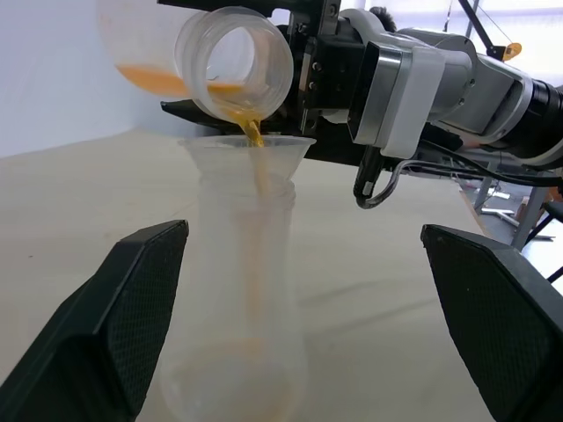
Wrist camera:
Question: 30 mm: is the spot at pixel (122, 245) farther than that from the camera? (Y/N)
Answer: Y

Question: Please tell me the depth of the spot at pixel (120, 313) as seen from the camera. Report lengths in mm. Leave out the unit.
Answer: 61

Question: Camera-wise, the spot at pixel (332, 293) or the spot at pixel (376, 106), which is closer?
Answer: spot at pixel (376, 106)

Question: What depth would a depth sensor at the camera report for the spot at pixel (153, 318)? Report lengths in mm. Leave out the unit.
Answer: 74

